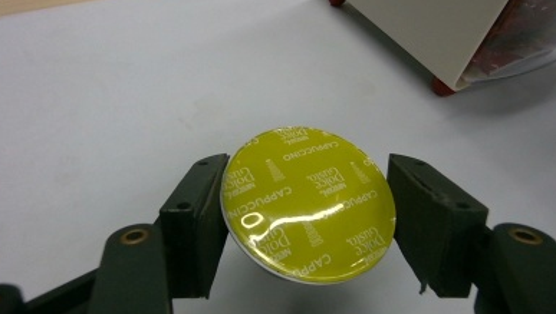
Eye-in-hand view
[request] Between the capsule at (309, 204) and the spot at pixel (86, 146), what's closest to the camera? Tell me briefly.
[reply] Going with the capsule at (309, 204).
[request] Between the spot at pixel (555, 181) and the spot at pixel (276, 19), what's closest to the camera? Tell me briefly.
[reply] Going with the spot at pixel (555, 181).
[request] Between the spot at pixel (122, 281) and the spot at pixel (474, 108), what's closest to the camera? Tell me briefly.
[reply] Going with the spot at pixel (122, 281).
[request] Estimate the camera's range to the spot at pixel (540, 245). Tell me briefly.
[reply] Its depth is about 6.1 centimetres.
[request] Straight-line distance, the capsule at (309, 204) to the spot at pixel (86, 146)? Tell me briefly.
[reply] It comes to 13.9 centimetres.
